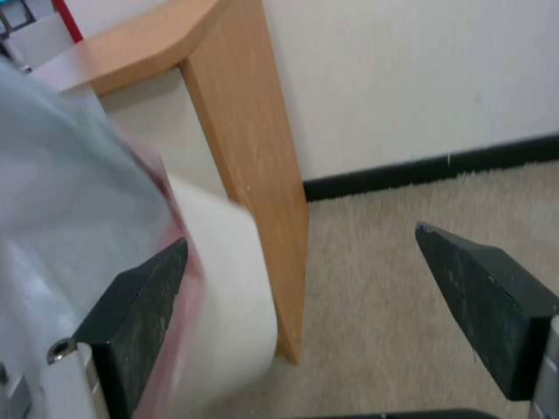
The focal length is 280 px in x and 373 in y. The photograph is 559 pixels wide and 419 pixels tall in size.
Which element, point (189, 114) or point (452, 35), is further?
point (452, 35)

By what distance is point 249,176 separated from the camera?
1.258 feet

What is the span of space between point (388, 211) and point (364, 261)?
0.136 metres

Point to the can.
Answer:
[233, 279]

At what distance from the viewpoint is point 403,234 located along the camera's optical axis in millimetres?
664

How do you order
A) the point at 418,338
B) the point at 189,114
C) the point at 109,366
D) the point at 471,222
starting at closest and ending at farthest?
the point at 109,366 < the point at 189,114 < the point at 418,338 < the point at 471,222

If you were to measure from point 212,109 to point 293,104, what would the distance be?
395mm

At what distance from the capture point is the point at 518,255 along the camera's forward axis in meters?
0.562

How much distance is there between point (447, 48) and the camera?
0.578 m

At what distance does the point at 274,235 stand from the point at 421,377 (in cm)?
31.0

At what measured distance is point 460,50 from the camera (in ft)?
1.899

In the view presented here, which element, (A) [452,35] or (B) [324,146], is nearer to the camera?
(A) [452,35]

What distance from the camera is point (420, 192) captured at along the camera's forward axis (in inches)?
28.58

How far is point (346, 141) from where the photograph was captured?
2.322ft

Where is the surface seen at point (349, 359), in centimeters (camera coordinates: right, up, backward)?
(13.0, -20.9, -52.8)

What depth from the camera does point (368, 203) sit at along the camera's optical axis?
2.470 feet

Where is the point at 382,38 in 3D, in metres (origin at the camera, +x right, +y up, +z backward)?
(0.210, 0.264, -0.580)

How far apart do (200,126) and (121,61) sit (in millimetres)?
85
